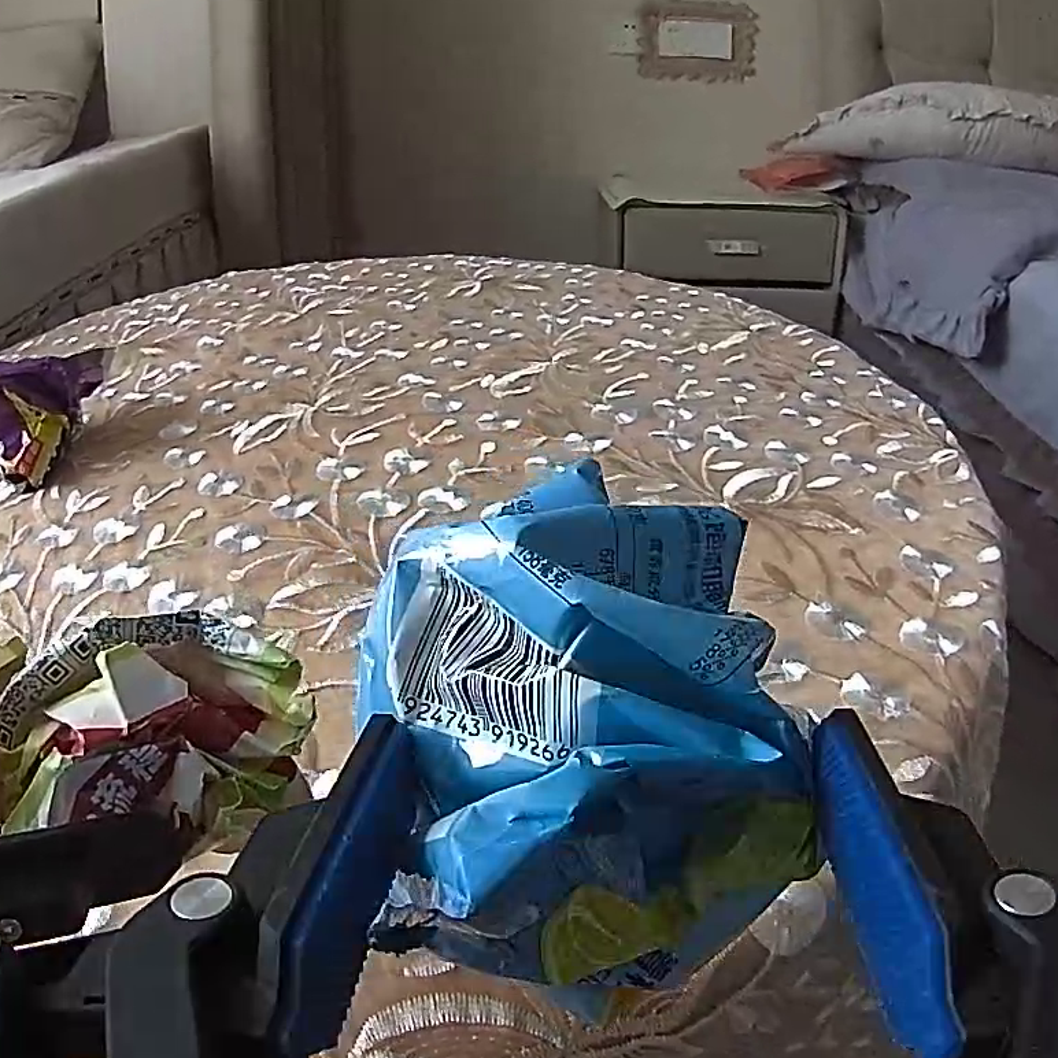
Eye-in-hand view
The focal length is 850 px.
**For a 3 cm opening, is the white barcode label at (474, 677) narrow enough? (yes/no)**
yes

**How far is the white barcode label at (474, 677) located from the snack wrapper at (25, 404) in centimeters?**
about 42.3 cm

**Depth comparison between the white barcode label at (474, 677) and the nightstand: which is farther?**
the nightstand

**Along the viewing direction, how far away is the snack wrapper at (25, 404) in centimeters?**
about 38.6 cm

